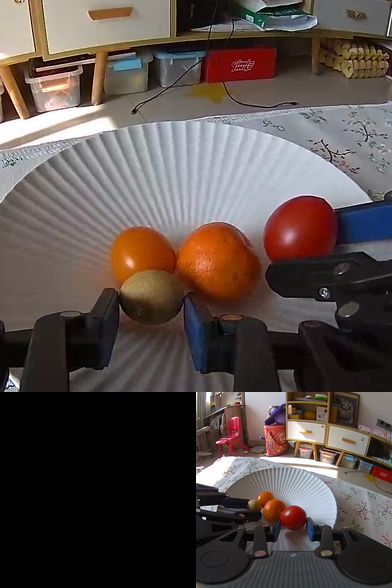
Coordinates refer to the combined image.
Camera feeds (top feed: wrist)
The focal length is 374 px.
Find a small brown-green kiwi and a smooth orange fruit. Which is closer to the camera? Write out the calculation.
Small brown-green kiwi: at (151, 297), depth ≈ 14.5 cm
Smooth orange fruit: at (142, 253), depth ≈ 17.3 cm
Comparison: 14.5 < 17.3
Answer: small brown-green kiwi
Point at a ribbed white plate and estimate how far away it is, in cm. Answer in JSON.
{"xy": [162, 172], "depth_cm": 23.3}
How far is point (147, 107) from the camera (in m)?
1.071
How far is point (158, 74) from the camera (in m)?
1.150
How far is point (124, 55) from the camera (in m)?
1.036
